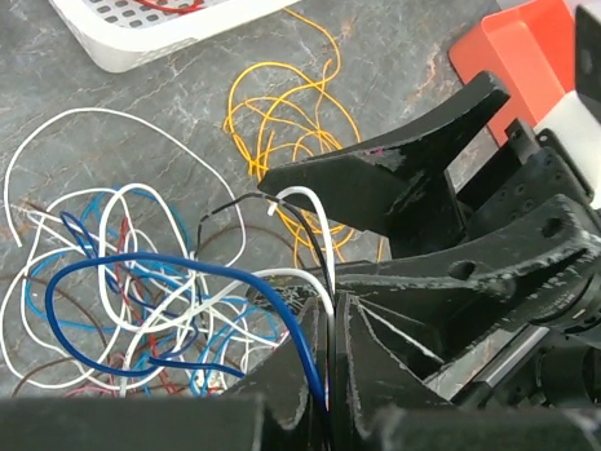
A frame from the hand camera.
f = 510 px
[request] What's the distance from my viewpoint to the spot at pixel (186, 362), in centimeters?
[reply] 36.9 centimeters.
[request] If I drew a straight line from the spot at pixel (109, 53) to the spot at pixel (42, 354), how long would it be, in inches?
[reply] That's roughly 8.2 inches.
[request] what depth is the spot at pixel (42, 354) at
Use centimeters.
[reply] Estimated at 33.5 centimeters.
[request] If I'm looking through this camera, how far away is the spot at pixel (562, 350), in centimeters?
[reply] Its depth is about 48.7 centimeters.
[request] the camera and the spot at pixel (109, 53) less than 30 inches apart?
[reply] Yep
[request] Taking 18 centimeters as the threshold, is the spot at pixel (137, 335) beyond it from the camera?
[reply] Yep
